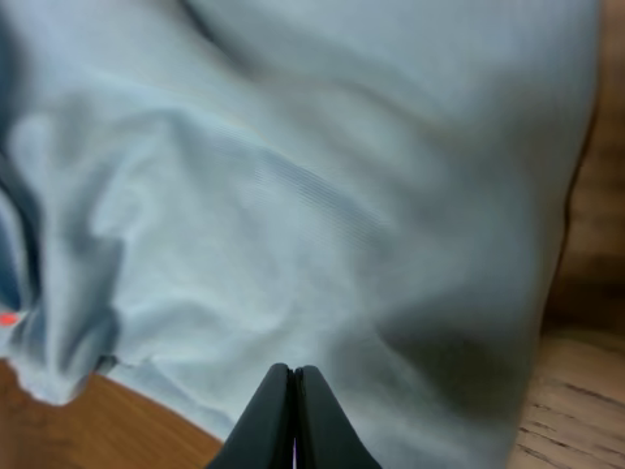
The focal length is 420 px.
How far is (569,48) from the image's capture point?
3.54 inches

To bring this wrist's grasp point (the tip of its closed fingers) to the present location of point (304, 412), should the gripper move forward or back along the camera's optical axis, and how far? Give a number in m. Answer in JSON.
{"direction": "back", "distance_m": 0.026}

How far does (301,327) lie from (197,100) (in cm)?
8.4

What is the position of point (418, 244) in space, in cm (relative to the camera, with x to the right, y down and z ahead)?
(2.8, 0.3, 11.4)

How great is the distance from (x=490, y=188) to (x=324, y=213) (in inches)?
1.82

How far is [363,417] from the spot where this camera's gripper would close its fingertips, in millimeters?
50

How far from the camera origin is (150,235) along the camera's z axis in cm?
16.8

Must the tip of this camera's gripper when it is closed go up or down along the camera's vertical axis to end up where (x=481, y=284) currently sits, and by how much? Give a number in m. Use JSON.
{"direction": "up", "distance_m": 0.022}

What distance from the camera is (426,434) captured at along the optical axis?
0.411 feet

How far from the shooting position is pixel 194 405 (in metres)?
0.180

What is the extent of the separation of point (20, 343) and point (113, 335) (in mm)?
51

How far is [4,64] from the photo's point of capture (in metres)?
0.181

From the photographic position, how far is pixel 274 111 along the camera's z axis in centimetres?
12.7

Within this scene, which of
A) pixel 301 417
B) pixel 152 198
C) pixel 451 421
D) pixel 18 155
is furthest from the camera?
pixel 18 155

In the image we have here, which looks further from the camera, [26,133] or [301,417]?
[26,133]

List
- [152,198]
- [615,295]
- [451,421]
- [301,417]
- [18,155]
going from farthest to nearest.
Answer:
[18,155] > [152,198] > [451,421] > [615,295] > [301,417]

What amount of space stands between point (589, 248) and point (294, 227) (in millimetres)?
78

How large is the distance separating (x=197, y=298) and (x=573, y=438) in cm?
12.7

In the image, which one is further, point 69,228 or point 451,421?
point 69,228

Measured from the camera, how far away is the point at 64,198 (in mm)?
176

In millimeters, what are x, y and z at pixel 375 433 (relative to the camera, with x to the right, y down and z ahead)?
(20, 62, 133)

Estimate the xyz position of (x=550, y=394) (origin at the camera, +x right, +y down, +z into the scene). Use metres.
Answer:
(0.058, 0.039, 0.105)

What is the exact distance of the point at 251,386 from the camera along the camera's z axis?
0.160m

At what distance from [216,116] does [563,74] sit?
9.7 centimetres

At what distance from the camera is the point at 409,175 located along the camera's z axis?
0.368 feet

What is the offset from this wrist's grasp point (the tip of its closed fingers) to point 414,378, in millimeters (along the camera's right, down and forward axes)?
(34, 7, 28)

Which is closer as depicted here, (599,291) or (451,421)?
(599,291)
